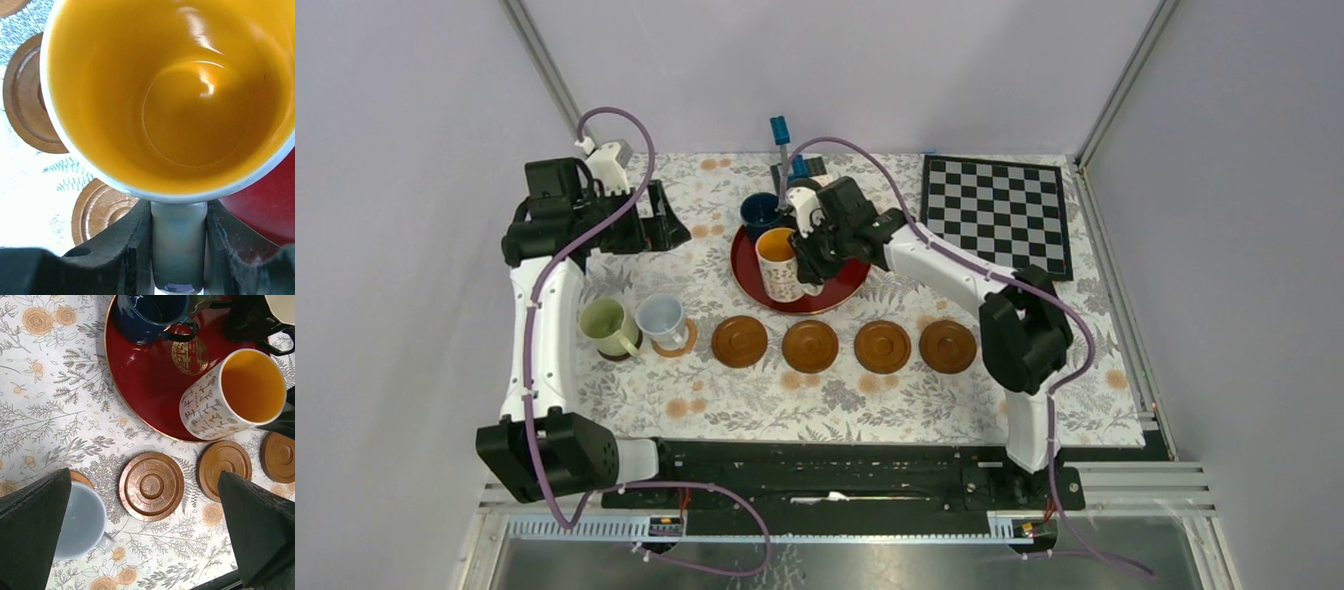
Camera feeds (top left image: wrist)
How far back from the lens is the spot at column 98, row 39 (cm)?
12 cm
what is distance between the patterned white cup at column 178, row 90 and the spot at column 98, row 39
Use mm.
49 mm
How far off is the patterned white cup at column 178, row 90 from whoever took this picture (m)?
0.15 m
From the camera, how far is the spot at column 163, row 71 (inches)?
6 in
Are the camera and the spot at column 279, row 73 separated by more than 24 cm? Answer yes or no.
no
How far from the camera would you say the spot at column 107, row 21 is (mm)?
119 mm
